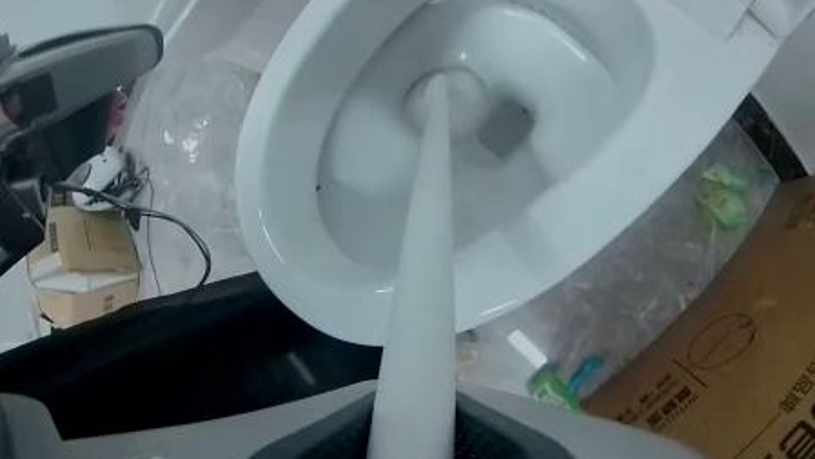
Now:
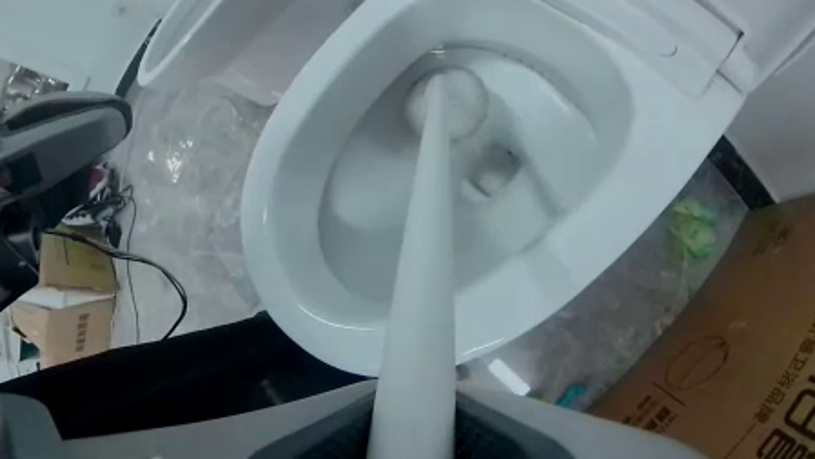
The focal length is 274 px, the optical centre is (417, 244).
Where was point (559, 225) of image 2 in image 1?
[571, 177]
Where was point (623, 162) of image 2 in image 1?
[645, 105]
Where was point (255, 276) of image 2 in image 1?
[250, 243]
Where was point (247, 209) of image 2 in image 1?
[242, 175]
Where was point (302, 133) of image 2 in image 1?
[293, 92]
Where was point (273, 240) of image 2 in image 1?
[267, 205]
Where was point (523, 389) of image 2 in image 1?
[541, 360]
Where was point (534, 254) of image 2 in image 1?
[541, 210]
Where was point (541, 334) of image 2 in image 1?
[559, 306]
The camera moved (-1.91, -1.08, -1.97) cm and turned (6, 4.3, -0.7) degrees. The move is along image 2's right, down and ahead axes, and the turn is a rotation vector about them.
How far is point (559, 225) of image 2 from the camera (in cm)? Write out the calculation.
In image 1: (571, 177)
Lens distortion: too large to triangulate
Depth ≈ 18.9 cm
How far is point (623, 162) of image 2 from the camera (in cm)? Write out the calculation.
In image 1: (645, 105)
Lens distortion: too large to triangulate
Depth ≈ 17.8 cm
